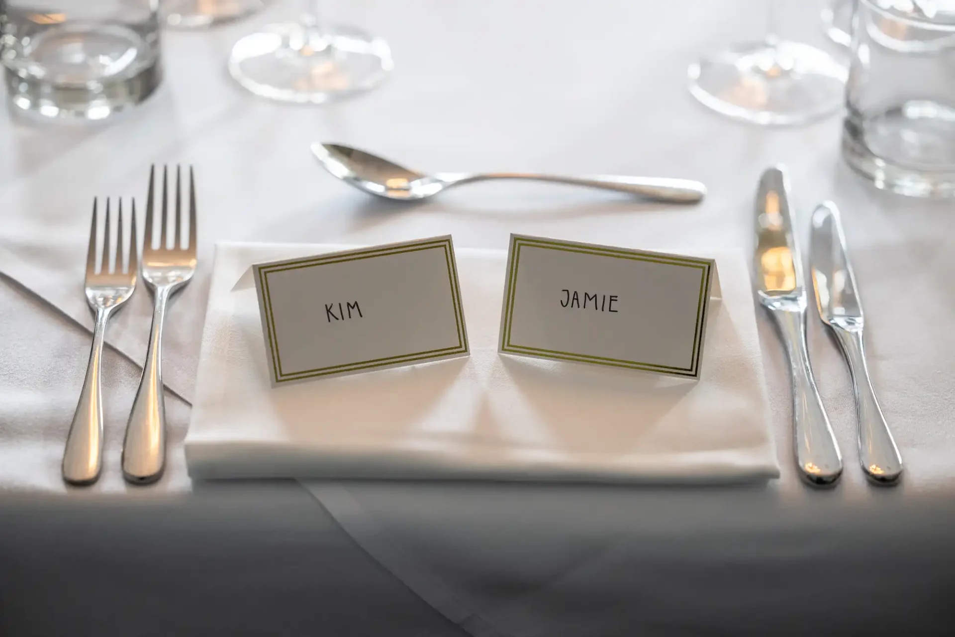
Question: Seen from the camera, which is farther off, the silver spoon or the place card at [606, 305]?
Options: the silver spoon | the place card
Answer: the silver spoon

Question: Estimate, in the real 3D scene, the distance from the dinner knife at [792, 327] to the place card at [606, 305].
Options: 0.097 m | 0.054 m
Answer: 0.097 m

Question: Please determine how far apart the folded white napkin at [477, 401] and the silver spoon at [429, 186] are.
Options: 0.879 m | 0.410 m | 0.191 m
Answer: 0.191 m

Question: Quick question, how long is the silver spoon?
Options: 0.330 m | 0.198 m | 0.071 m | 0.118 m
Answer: 0.198 m

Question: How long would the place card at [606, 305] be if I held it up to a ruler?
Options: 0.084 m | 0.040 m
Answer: 0.084 m

